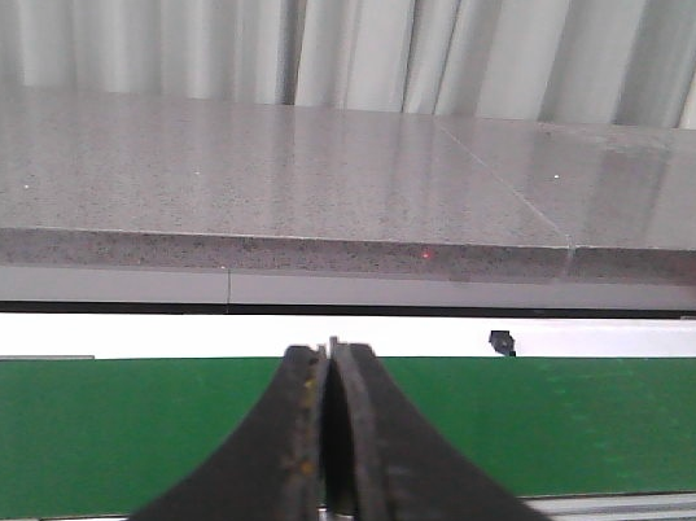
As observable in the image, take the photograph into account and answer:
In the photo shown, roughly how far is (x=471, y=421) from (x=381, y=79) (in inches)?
34.77

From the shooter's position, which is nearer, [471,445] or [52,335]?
[471,445]

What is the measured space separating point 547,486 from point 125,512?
0.26 metres

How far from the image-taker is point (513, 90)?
129.1cm

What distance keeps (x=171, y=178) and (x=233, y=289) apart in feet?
0.62

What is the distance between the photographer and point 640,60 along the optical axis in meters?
1.29

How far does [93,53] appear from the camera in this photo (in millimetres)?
1150

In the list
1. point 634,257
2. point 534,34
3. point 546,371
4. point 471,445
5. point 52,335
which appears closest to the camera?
point 471,445

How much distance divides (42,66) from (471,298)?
896 mm

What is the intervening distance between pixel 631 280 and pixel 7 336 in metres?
0.67

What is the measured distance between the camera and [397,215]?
74.6cm

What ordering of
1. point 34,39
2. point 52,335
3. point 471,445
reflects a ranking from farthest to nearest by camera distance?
1. point 34,39
2. point 52,335
3. point 471,445

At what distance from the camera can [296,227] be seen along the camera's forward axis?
2.242ft

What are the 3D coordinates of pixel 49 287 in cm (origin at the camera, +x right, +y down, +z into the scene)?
(-30.9, 2.7, 65.4)

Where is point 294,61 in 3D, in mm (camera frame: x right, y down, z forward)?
(-102, -383, 1211)

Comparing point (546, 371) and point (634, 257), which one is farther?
point (634, 257)

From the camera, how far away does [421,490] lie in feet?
0.23

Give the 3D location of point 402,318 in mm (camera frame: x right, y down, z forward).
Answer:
(61, 65, 718)

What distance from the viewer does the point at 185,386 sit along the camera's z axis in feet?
1.53

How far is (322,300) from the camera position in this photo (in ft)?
2.33

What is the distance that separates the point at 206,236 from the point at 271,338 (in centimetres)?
12.4

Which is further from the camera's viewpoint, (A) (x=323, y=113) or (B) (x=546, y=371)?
(A) (x=323, y=113)

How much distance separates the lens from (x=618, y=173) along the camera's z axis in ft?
3.32
